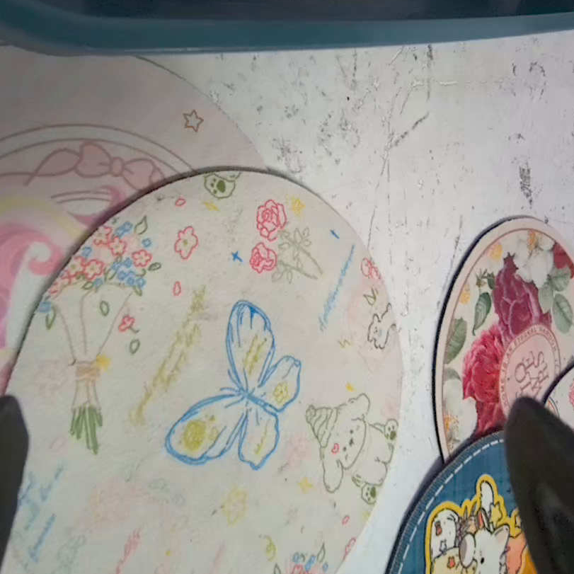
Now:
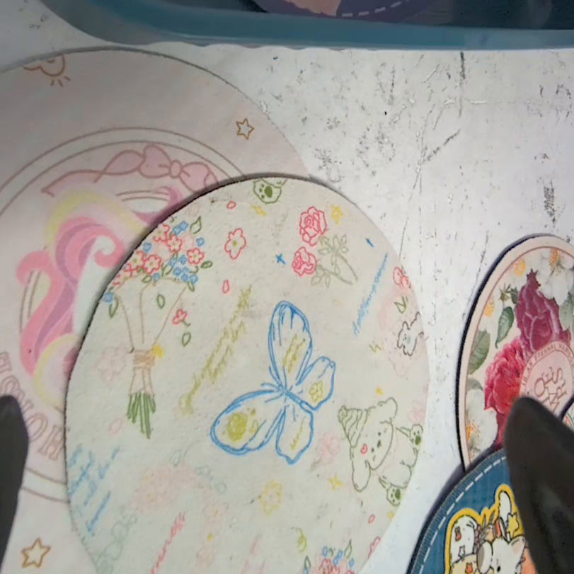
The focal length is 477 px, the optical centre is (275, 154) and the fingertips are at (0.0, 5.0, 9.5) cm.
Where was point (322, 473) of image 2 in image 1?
[290, 477]
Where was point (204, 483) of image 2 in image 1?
[159, 497]
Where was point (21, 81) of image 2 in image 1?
out of view
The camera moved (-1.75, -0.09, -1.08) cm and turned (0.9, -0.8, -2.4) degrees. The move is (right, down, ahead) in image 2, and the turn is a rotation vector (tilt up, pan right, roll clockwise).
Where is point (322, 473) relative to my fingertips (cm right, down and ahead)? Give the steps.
Match in image 1: (290, 477)
Lens distortion: small
With the camera's turn undone = (290, 477) rotated by (-0.9, 0.8, 2.4) degrees = (283, 489)
Disparity in x = 283 - 322 = -39 px
Pixels from centre = 283 - 275 = 8 px
Depth = (focal length · move right - pixels from centre · move ahead) / disparity = (477 · (-1.75) - 8 · (-1.08)) / (-39) = (-834.75 - (-8.64)) / (-39) = -826.11 / (-39) = 21.2 cm
Right of the camera ≈ 2.1 cm
Down from the camera ≈ 13.3 cm
From the fingertips = (right, down, depth) - fingertips = (2.1, 13.3, 21.2) - (0.0, 5.0, 9.5) = (2.1, 8.3, 11.7) cm
Between the fingers? no
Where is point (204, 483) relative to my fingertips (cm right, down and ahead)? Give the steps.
Match in image 1: (159, 497)
Lens distortion: small
With the camera's turn undone = (159, 497) rotated by (-0.9, 0.8, 2.4) degrees = (150, 502)
Disparity in x = 150 - 204 = -54 px
Pixels from centre = 150 - 275 = -125 px
Depth = (focal length · move right - pixels from centre · move ahead) / disparity = (477 · (-1.75) - (-125) · (-1.08)) / (-54) = (-834.75 - 135) / (-54) = -969.75 / (-54) = 18.0 cm
Right of the camera ≈ -2.7 cm
Down from the camera ≈ 11.6 cm
From the fingertips = (right, down, depth) - fingertips = (-2.7, 11.6, 18.0) - (0.0, 5.0, 9.5) = (-2.7, 6.6, 8.5) cm
Between the fingers? no
